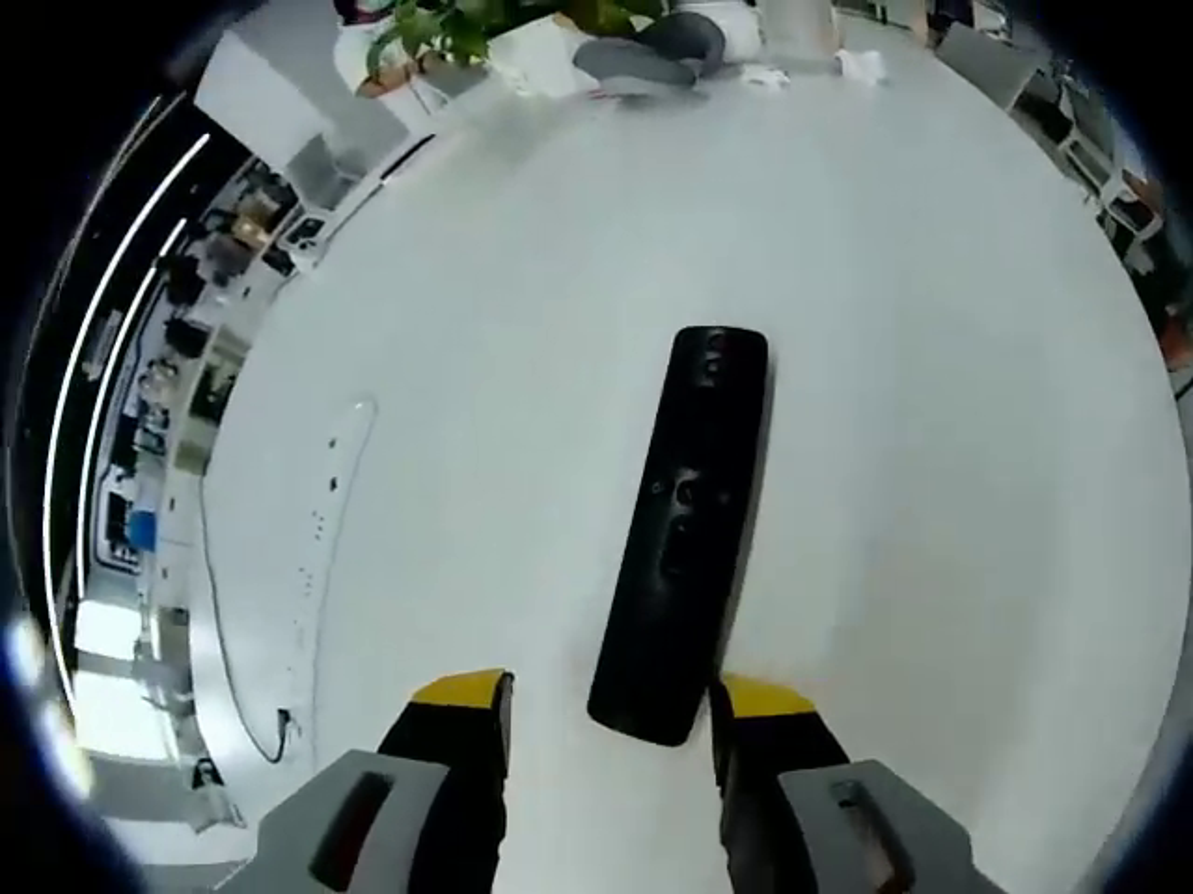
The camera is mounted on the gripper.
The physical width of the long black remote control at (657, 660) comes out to 0.037m.
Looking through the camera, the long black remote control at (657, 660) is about 0.119m away.
